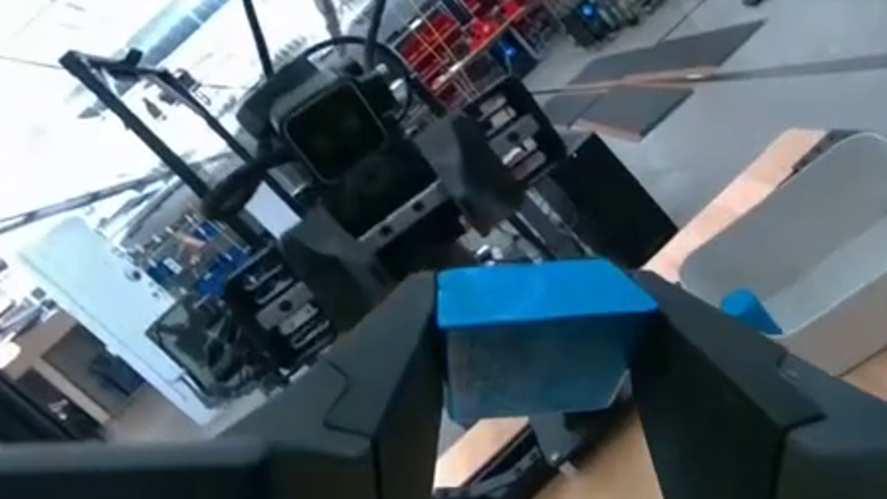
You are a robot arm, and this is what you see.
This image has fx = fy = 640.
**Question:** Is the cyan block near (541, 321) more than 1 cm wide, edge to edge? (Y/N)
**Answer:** Y

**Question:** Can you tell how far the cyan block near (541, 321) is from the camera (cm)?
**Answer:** 8.6 cm

